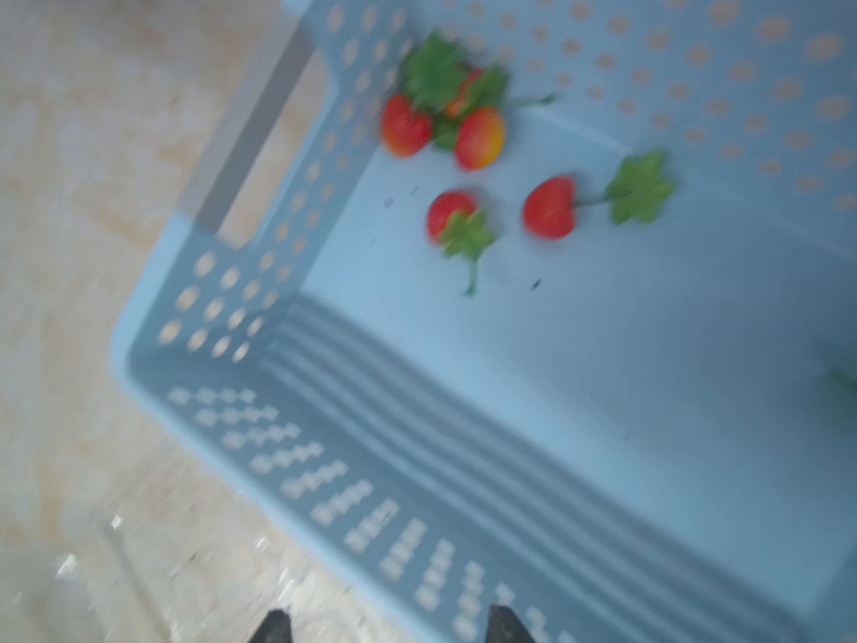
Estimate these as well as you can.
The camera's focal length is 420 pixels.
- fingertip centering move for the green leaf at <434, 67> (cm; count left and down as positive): -2, -12
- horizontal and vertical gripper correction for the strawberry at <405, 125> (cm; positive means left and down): 0, -9
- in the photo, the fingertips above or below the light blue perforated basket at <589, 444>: below
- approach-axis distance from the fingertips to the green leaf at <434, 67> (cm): 17
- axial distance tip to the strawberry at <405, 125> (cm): 17
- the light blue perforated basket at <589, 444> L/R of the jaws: right
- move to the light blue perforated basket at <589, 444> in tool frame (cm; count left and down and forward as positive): -9, 3, 10
